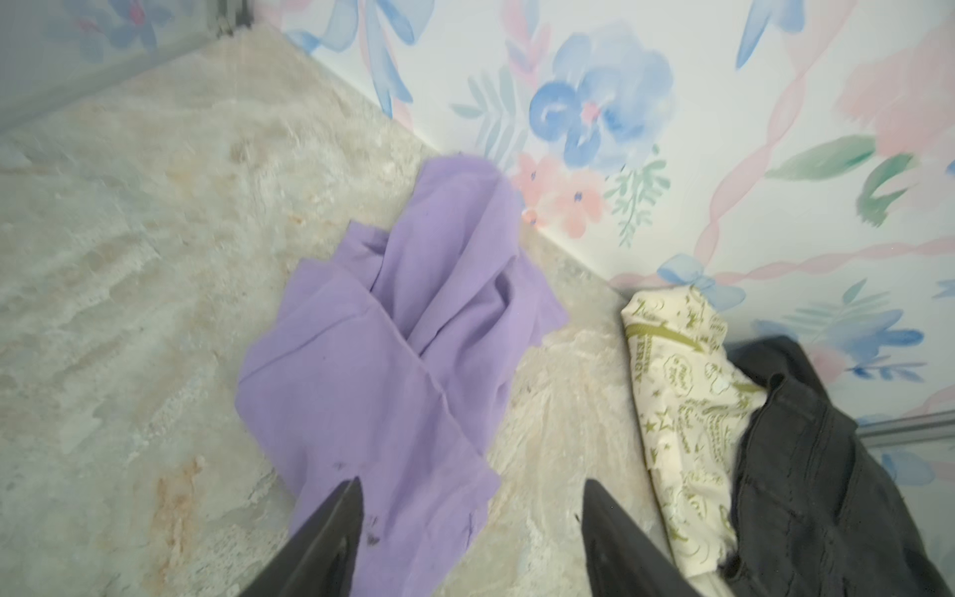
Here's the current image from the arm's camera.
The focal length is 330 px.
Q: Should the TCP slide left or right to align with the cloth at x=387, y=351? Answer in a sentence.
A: To reach the cloth at x=387, y=351, the hand has to go left.
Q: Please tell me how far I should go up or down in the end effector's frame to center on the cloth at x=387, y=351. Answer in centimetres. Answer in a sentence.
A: For the arm to point straight at the cloth at x=387, y=351, its up/down shift in the gripper's own frame is 3.3 centimetres down.
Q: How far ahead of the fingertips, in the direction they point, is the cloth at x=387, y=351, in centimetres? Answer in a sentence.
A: The forward offset of the cloth at x=387, y=351 from the gripper's fingertips along the gripper's pointing direction is 11.9 centimetres.
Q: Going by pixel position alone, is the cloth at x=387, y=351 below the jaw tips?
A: No.
